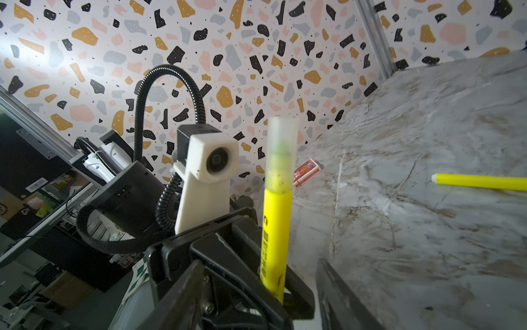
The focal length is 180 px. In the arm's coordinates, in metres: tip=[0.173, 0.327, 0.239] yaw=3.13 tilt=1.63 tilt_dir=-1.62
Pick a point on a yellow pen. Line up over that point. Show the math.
Yellow pen: pixel (282, 181)
Spot straight below the gripper: (297, 312)
Offset right in the image ≈ 0.033 m (measured in the arm's xy plane; from this camera angle, the point appears left of the landing spot)
Offset up in the image ≈ 0.015 m
Image right, in the arm's axes = (cos(yaw), sin(yaw)) = (cos(3.13), sin(3.13)) = (-1.000, 0.012)
Image up, in the arm's axes = (-sin(yaw), cos(yaw)) = (-0.012, -1.000)
Move = offset right × image right + offset up × image up = 0.033 × (-1.000, 0.012) + 0.015 × (-0.012, -1.000) = (-0.033, -0.015) m
Target = tip + move = (0.173, 0.327) + (-0.033, -0.015) = (0.140, 0.312) m
Length of the move = √((-0.033)² + (-0.015)²) = 0.036 m
Already lined up (within 0.02 m)? 0.036 ≥ 0.02, so no
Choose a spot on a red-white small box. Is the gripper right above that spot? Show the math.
Red-white small box: pixel (308, 170)
Spot straight below the gripper: (297, 312)
Offset right in the image ≈ 0.040 m
Offset up in the image ≈ 0.399 m
Image right, in the arm's axes = (cos(yaw), sin(yaw)) = (cos(3.13), sin(3.13)) = (-1.000, 0.012)
Image up, in the arm's axes = (-sin(yaw), cos(yaw)) = (-0.012, -1.000)
Move = offset right × image right + offset up × image up = 0.040 × (-1.000, 0.012) + 0.399 × (-0.012, -1.000) = (-0.045, -0.399) m
Target = tip + move = (0.173, 0.327) + (-0.045, -0.399) = (0.128, -0.072) m
Length of the move = √((-0.045)² + (-0.399)²) = 0.402 m
Lined up (within 0.02 m)? 0.402 ≥ 0.02, so no
